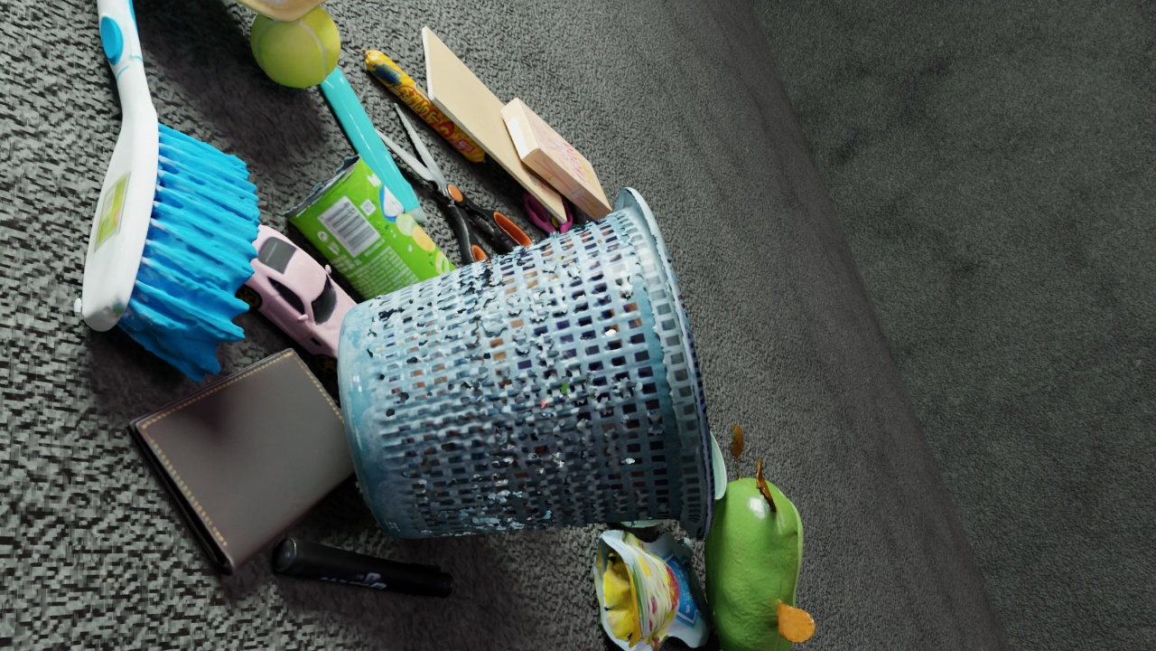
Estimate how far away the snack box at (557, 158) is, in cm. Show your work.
Edge pixels: (501, 109), (612, 210)
Real size ~ 17.0 cm
Size in the image = sqrt((612 - 501)**2 + (210 - 109)**2) = 150 px
Focal length ~ 830 px
Distance from the camera = focal length * real size / size in the image = 830 * 17.0 / 150 = 94.1 cm
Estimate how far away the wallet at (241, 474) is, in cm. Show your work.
Edge pixels: (175, 501), (333, 399)
Real size ~ 10.9 cm
Size in the image = sqrt((333 - 175)**2 + (501 - 399)**2) = 188 px
Distance from the camera = focal length * real size / size in the image = 830 * 10.9 / 188 = 48.1 cm
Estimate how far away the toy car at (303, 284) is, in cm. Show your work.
Edge pixels: (258, 226), (355, 304)
Real size ~ 8.3 cm
Size in the image = sqrt((355 - 258)**2 + (304 - 226)**2) = 124 px
Distance from the camera = focal length * real size / size in the image = 830 * 8.3 / 124 = 55.6 cm
